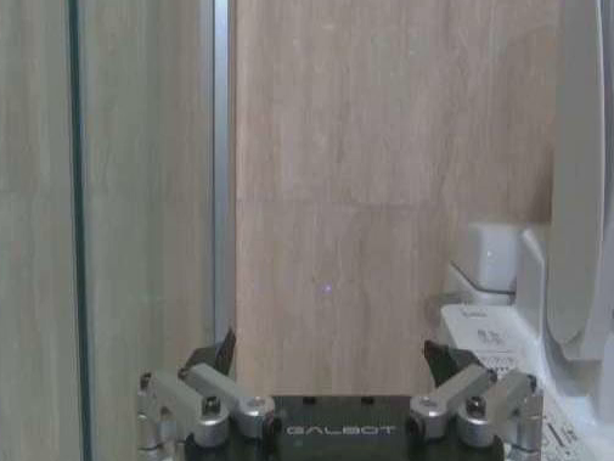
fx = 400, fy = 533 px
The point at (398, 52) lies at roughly 66.1 centimetres from the camera.
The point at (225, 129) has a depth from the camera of 63.9 centimetres.
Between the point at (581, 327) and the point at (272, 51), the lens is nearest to the point at (581, 327).
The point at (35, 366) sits 69.3 centimetres from the camera.
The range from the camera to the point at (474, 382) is 13.3 centimetres.
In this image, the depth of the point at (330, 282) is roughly 68.0 centimetres.
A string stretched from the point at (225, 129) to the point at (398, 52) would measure 30.5 centimetres.
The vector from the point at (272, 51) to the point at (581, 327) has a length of 53.9 centimetres.
